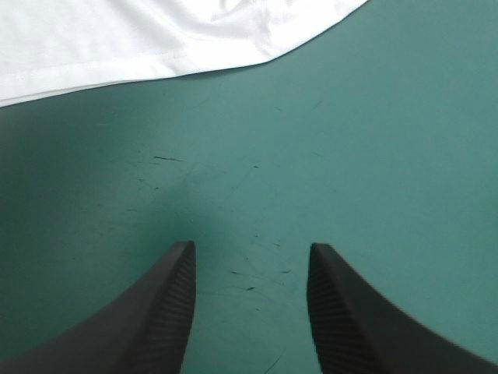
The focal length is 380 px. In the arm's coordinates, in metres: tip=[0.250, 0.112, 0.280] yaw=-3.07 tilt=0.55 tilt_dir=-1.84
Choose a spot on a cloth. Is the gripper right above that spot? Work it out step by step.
Cloth: pixel (66, 46)
Spot straight below the gripper: (200, 243)
Gap right in the picture ≈ -0.110 m
Gap up in the picture ≈ 0.152 m
Picture right, in the arm's axes = (cos(yaw), sin(yaw)) = (cos(-3.07), sin(-3.07)) = (-0.997, -0.072)
Picture up, in the arm's axes = (-sin(yaw), cos(yaw)) = (0.072, -0.997)
Move = gap right × picture right + gap up × picture up = -0.110 × (-0.997, -0.072) + 0.152 × (0.072, -0.997) = (0.121, -0.144) m
New position = tip + move = (0.250, 0.112) + (0.121, -0.144) = (0.371, -0.032) m
Distance to move = √(0.121² + (-0.144)²) = 0.188 m
Lined up (within 0.02 m)? 0.188 ≥ 0.02, so no
